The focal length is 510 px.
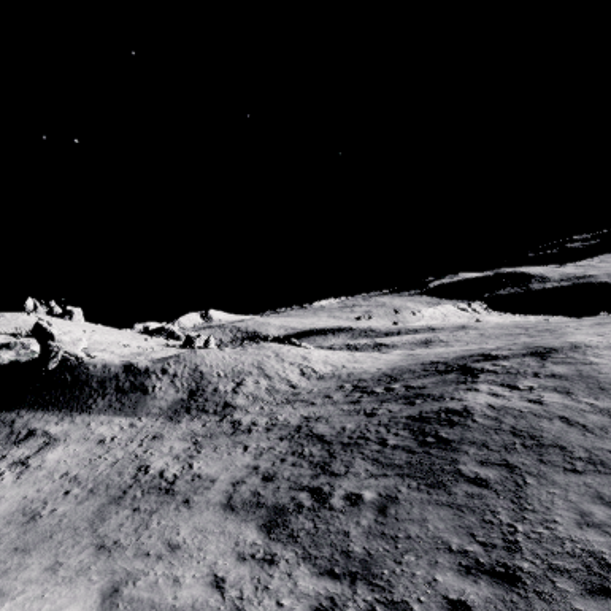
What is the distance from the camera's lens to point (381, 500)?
11184 mm

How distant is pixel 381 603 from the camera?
7809 mm

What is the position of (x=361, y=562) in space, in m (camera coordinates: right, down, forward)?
(0.95, 4.56, 9.00)

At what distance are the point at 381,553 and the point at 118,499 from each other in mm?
8946

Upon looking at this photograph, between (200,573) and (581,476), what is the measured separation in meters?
7.91

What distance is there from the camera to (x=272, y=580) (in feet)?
29.0

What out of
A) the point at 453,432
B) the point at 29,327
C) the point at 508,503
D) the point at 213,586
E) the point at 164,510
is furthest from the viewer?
the point at 29,327

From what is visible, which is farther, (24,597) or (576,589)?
(24,597)

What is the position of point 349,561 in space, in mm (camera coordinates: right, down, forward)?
(767, 4600, 9114)

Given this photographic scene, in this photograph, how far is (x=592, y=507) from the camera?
31.6 feet

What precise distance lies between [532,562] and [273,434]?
469 inches

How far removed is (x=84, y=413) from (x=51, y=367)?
8187mm

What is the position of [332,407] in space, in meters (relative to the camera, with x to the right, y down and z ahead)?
(1.09, 4.42, 21.81)

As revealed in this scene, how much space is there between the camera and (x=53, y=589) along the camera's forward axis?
9405 millimetres

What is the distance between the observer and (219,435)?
67.5ft

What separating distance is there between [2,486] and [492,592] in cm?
1747

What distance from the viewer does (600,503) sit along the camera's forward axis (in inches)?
383

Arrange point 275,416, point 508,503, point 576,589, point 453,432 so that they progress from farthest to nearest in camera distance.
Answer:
point 275,416, point 453,432, point 508,503, point 576,589

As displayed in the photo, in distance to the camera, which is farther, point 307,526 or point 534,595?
point 307,526

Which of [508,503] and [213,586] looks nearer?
[213,586]

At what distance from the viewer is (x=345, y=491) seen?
12.1 meters

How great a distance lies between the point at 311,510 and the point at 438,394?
899cm

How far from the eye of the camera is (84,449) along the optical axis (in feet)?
70.6
